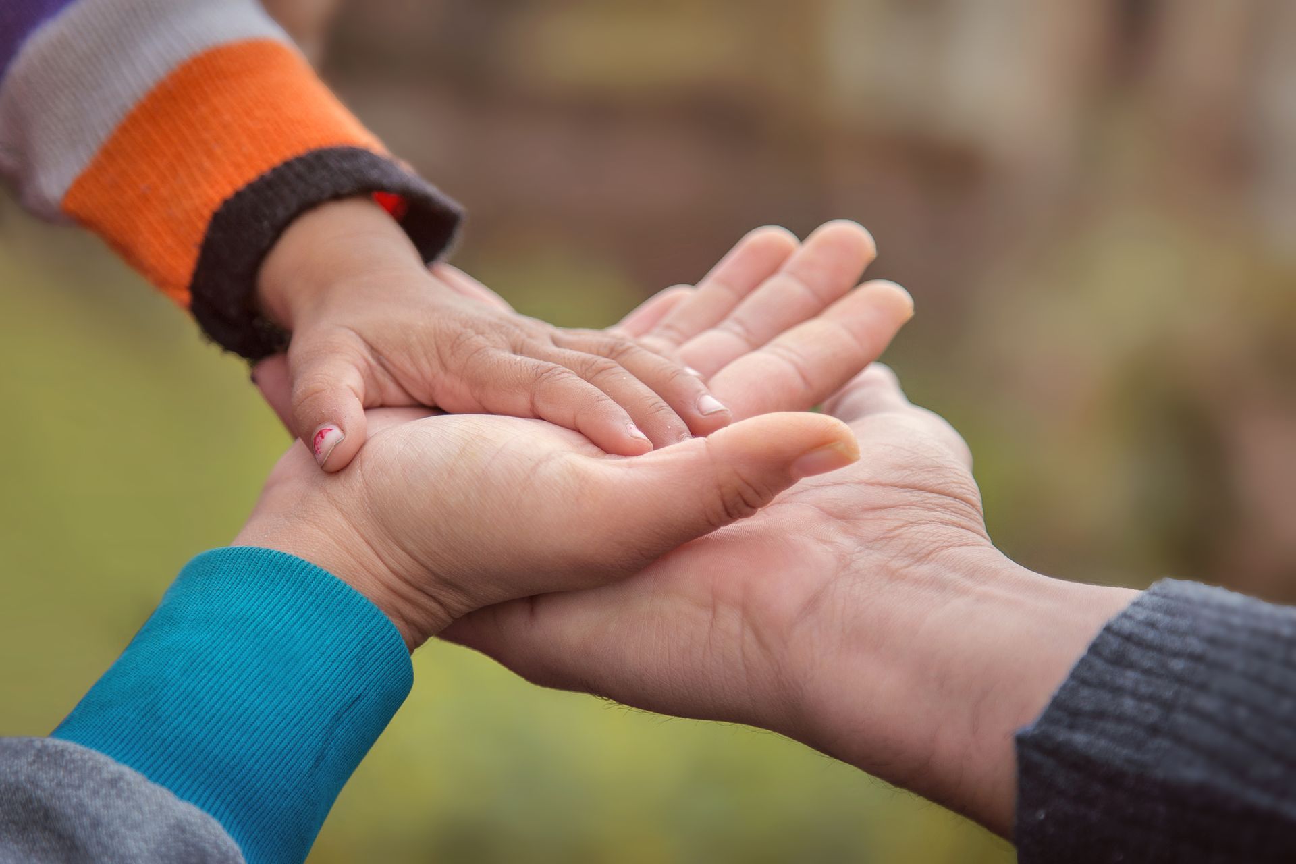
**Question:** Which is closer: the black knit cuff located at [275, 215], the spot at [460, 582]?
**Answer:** Should be the spot at [460, 582].

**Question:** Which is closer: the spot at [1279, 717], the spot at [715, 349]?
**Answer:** Should be the spot at [1279, 717].

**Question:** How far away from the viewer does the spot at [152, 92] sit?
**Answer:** Depth: 12.6 inches.

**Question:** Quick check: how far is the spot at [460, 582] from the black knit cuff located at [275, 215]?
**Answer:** 4.2 inches or so.

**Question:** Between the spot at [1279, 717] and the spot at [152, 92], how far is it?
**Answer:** I get 10.6 inches.

